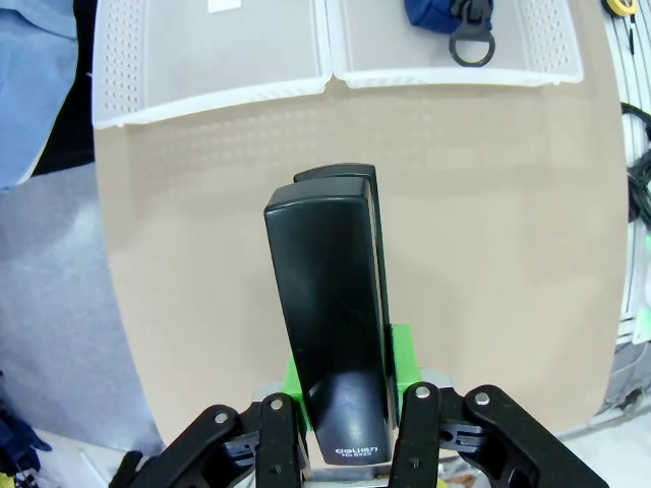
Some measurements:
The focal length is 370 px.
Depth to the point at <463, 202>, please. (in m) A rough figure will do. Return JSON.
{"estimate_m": 0.34}

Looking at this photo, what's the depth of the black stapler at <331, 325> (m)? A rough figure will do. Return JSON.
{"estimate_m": 0.10}

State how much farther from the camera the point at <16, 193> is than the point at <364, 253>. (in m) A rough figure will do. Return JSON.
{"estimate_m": 1.23}

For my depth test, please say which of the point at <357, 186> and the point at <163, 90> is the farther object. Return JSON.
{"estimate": "point at <163, 90>"}

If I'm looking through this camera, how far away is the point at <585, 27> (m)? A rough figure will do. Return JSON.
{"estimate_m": 0.29}

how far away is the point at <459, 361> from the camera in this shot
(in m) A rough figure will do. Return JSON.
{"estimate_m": 0.37}

